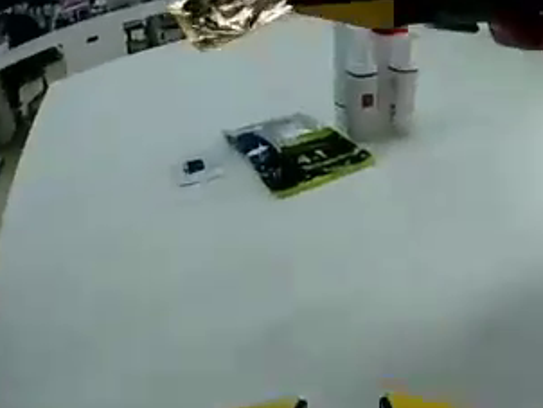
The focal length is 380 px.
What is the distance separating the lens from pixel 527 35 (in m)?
0.143

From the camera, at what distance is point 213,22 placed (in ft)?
0.545

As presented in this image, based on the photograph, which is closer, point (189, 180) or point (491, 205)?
point (491, 205)

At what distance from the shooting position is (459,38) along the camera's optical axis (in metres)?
0.885

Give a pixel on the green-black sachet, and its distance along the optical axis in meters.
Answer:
(302, 151), 0.404 meters

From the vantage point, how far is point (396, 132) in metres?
0.427

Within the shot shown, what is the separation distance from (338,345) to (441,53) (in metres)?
0.758

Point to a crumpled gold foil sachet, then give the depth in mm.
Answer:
[229,4], 165 mm

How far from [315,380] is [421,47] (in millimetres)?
810

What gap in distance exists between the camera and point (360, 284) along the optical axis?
0.830 ft

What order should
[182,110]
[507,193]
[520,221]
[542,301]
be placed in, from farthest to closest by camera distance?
1. [182,110]
2. [507,193]
3. [520,221]
4. [542,301]

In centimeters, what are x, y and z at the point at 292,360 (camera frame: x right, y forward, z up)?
(1.0, 21.2, -9.2)

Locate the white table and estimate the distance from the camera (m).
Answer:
(286,310), 0.244 m

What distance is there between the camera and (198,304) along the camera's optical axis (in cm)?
25.6

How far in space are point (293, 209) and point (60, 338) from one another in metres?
0.222

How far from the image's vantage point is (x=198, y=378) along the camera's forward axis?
208 mm

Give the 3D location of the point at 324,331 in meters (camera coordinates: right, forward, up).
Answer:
(0.032, 0.226, -0.080)

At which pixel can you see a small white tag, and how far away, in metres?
(200,168), 0.406 metres

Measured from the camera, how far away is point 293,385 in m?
0.199

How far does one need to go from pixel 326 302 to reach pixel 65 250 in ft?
0.805

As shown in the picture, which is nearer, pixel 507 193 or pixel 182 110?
pixel 507 193
